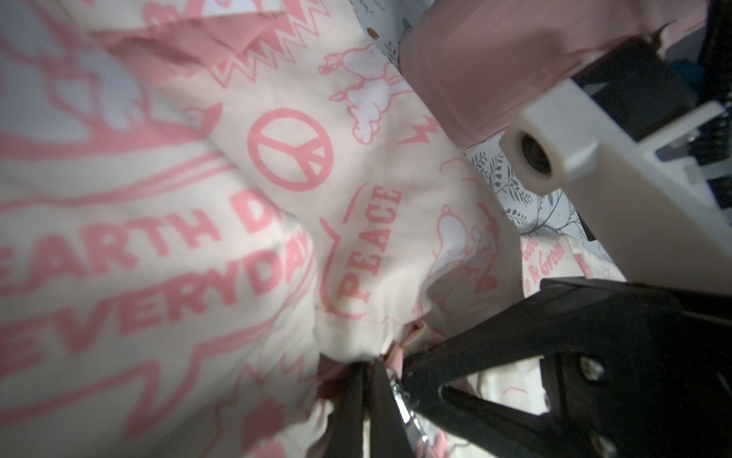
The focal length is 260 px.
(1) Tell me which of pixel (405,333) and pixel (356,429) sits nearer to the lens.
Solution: Pixel (356,429)
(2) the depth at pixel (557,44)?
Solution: 11.5 cm
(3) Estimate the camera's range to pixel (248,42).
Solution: 7.7 cm
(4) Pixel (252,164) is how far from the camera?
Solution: 7.7 cm
